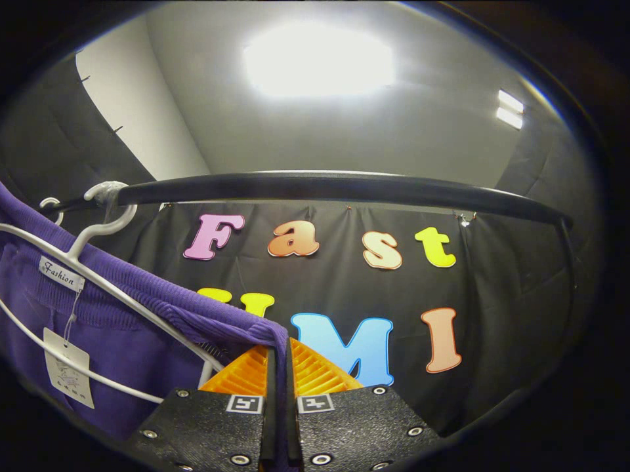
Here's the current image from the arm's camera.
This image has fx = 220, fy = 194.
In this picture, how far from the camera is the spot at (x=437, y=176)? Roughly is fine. 2027 millimeters
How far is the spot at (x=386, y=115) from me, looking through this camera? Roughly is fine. 1538 millimeters
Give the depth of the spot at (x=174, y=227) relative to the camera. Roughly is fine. 963 millimeters
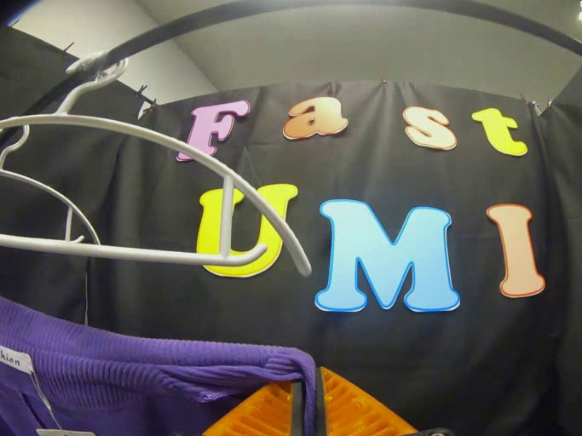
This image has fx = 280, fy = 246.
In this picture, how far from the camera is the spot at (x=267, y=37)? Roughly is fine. 1778 millimeters
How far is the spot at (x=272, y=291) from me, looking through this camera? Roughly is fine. 648 millimeters
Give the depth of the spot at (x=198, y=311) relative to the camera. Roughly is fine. 665 millimeters
